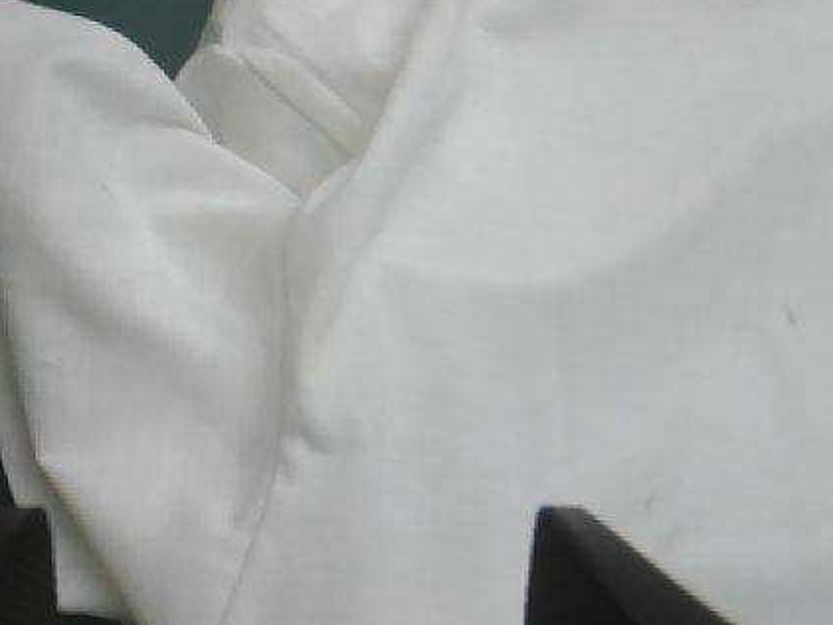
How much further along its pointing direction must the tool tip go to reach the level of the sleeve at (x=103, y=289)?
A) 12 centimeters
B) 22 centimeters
A)
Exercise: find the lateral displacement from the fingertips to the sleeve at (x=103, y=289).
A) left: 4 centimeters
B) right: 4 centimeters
A)
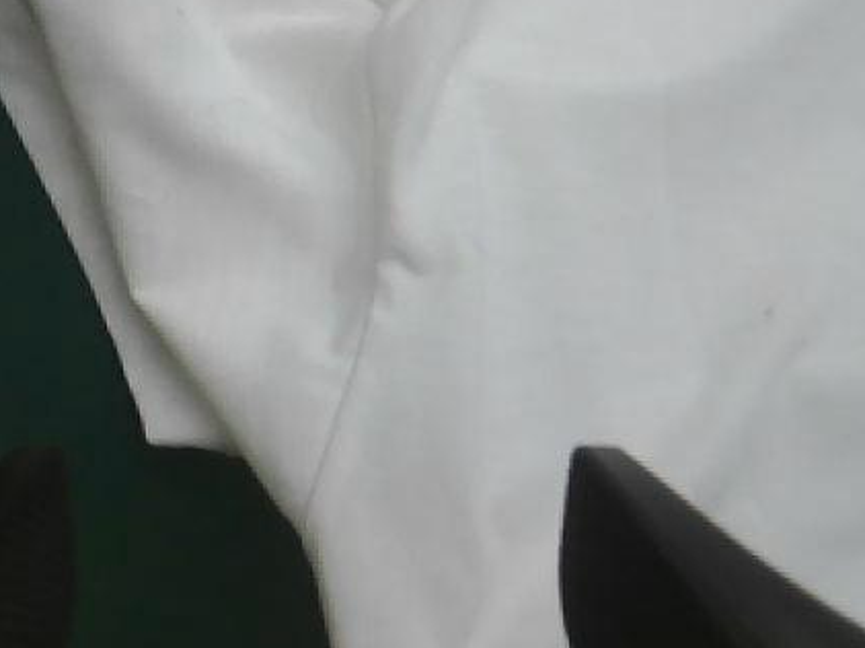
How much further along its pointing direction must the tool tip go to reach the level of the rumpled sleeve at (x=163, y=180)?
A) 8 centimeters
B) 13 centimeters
B)
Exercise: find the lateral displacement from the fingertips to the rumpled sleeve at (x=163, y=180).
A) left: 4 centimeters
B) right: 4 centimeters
A)
